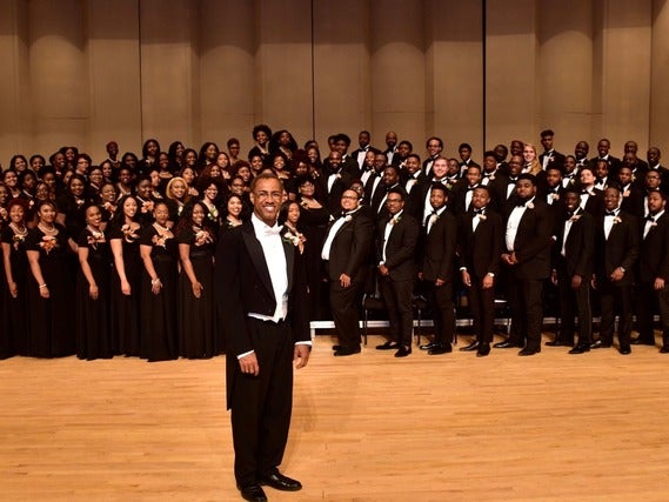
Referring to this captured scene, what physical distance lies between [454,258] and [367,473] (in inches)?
148

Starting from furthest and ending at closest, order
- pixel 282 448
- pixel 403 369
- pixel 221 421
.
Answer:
pixel 403 369, pixel 221 421, pixel 282 448

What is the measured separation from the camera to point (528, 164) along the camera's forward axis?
921 centimetres

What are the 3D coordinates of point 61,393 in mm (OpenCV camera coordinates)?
(-2101, 1096, 5969)

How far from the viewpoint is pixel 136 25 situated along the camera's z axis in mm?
12170

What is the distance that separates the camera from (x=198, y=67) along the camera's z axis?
40.9 ft

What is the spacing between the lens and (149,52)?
39.9 feet

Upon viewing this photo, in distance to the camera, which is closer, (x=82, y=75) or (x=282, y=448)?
(x=282, y=448)

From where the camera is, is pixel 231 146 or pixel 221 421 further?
pixel 231 146

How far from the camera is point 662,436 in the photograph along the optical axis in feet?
15.9

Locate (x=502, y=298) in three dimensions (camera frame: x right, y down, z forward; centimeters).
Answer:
(178, 50, 829)

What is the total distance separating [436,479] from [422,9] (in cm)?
998

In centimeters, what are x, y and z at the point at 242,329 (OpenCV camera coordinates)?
(-44, 38, 374)

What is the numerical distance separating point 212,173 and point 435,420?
3.96 meters

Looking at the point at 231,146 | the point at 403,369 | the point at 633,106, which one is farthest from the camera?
the point at 633,106

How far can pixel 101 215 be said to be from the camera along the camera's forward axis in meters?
7.34

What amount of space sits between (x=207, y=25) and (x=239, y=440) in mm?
9880

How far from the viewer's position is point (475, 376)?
251 inches

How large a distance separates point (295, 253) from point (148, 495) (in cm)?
143

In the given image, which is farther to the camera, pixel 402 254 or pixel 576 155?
pixel 576 155

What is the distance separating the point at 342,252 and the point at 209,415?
2.49 m

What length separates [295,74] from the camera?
1244 cm

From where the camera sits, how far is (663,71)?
1185 centimetres
